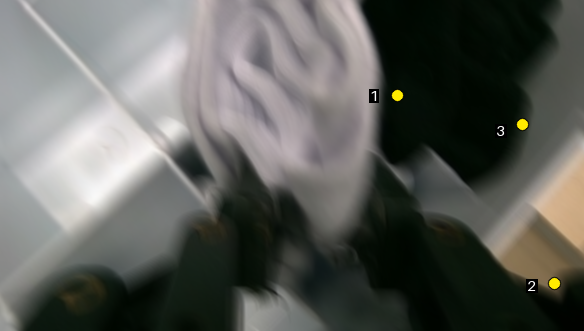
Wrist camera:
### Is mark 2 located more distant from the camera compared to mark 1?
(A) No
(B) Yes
B

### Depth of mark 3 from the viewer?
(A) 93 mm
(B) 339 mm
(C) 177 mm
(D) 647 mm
A

